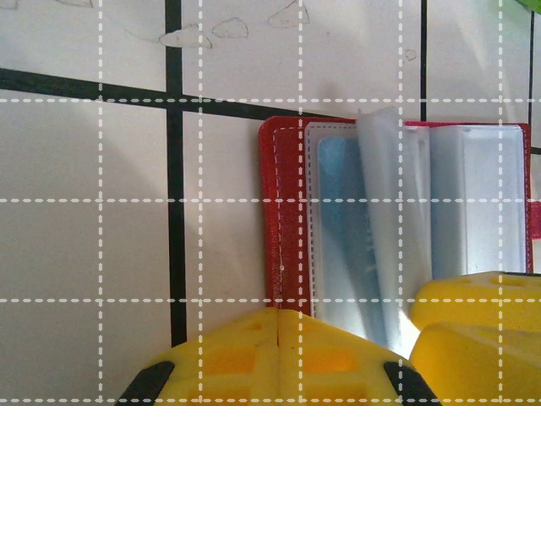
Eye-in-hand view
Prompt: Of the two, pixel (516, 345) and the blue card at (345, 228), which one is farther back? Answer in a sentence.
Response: The more distant is the blue card at (345, 228).

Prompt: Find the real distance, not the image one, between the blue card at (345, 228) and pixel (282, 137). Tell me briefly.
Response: ~0.032 m

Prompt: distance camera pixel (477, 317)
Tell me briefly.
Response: Depth: 0.102 m.

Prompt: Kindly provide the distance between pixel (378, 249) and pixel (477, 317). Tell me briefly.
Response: Straight line: 0.038 m.

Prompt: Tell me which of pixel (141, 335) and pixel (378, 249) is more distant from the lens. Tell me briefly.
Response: Probably pixel (378, 249).

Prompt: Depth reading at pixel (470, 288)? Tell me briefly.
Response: Somewhere near 0.104 m.

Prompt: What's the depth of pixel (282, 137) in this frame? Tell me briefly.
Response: 0.087 m from the camera.

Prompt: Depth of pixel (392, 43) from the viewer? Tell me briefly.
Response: Around 0.121 m.

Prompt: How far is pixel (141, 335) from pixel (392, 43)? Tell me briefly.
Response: roughly 0.125 m

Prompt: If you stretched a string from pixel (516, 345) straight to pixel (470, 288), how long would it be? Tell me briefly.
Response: 0.039 m

